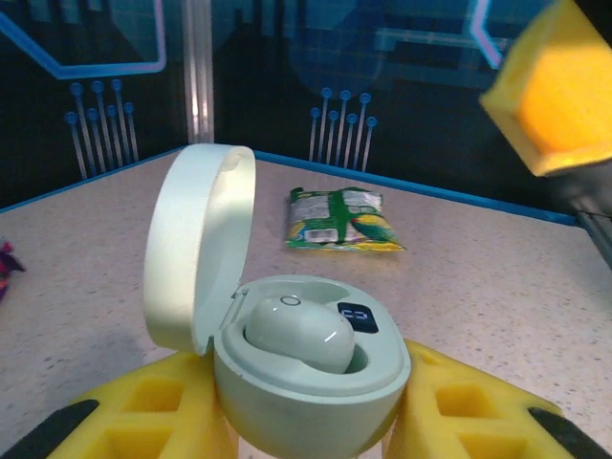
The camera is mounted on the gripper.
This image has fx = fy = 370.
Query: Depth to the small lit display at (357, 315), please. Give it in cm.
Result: Depth: 8.6 cm.
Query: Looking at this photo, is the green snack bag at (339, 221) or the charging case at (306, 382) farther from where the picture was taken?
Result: The green snack bag is the more distant one.
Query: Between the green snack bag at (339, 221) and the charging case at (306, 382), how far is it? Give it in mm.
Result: Best guess: 384 mm.
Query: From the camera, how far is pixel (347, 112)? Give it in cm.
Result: Its depth is about 68.6 cm.
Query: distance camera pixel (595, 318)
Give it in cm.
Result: Maybe 35.6 cm.
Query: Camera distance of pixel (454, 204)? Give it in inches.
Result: Roughly 23.2 in from the viewpoint.
